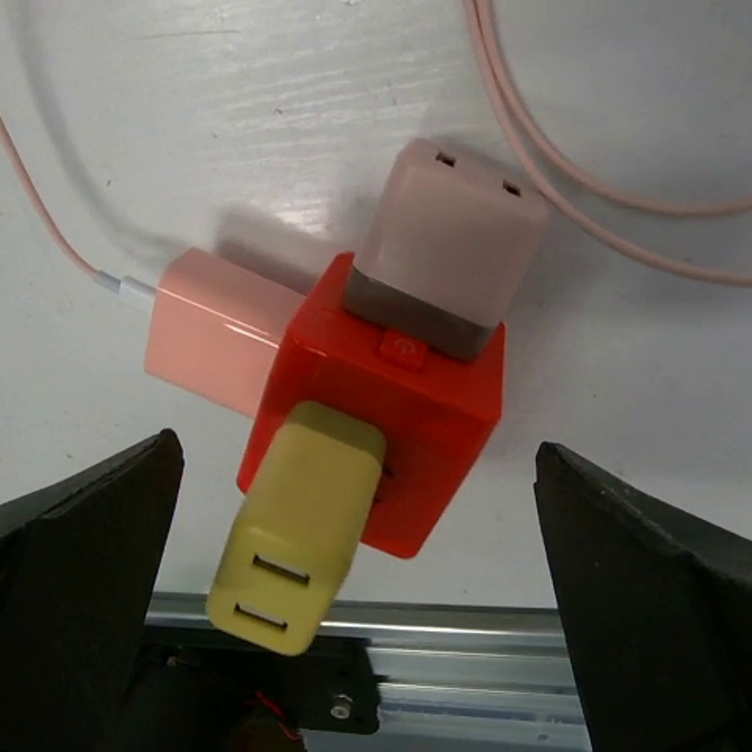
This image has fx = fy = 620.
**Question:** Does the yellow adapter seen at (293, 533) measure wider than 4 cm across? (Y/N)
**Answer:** N

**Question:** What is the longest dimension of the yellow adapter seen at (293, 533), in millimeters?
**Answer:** 57

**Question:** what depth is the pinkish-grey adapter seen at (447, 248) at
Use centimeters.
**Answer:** 15.0

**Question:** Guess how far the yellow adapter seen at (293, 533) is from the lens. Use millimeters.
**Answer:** 123

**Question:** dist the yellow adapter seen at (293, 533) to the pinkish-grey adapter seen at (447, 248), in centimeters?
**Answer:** 7.6

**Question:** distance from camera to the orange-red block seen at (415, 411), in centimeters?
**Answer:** 15.4

